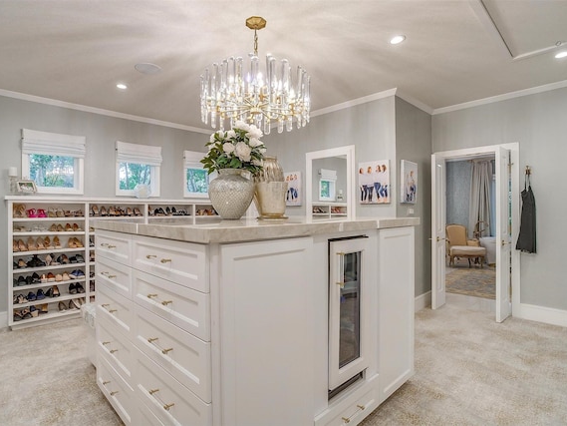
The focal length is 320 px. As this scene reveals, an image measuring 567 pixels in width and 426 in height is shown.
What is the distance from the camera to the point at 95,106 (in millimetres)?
4309

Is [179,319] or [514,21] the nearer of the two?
[179,319]

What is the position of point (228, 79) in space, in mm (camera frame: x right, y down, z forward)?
(-457, -1109, 2680)

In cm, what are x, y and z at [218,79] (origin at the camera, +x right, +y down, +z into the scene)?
(-61, -125, 302)

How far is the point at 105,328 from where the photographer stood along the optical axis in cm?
205

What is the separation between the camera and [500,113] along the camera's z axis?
419 cm

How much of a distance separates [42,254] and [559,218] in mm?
6241

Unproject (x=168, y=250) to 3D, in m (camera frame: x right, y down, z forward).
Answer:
(-0.49, 0.16, 1.36)

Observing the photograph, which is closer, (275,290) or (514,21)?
(275,290)

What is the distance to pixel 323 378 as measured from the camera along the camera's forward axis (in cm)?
161

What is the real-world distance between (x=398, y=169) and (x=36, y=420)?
403 cm

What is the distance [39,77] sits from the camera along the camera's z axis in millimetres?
3343

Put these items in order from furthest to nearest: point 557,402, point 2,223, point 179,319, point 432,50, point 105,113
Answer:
1. point 105,113
2. point 2,223
3. point 432,50
4. point 557,402
5. point 179,319

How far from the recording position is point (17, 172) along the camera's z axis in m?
3.80

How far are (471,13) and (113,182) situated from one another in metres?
4.56

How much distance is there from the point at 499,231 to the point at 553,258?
69 centimetres

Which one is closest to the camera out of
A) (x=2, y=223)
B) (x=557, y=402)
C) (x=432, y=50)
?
(x=557, y=402)

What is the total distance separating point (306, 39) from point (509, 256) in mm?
3544

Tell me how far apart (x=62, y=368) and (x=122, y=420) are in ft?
3.65

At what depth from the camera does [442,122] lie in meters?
4.66

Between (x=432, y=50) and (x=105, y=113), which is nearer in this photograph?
(x=432, y=50)

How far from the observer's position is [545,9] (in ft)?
7.79

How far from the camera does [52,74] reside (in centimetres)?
328
